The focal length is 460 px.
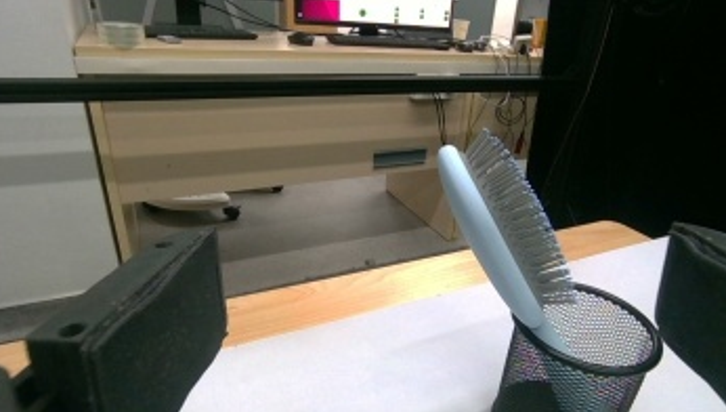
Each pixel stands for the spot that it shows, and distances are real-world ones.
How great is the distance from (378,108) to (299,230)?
654 mm

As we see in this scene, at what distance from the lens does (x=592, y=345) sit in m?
0.31

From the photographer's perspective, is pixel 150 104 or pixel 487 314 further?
pixel 150 104

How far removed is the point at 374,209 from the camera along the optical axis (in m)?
2.10

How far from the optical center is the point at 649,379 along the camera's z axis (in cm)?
36.0

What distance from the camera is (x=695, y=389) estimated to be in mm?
351

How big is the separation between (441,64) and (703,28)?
750mm

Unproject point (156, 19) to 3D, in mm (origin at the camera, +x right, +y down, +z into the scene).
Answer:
(-808, -729, 1851)

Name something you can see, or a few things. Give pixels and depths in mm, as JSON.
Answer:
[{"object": "cup", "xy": [575, 389], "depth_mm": 249}]

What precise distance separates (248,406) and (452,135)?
143.8 cm

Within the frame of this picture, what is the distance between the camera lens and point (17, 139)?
113.5 centimetres

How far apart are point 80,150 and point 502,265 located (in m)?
1.25

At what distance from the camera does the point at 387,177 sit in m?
2.27

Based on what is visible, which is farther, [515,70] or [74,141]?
[515,70]

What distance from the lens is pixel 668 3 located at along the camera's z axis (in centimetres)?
126.9

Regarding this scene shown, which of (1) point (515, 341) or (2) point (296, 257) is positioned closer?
(1) point (515, 341)

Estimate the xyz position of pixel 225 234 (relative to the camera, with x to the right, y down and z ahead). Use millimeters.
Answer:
(-536, 113, 1827)

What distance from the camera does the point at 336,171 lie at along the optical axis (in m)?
1.55
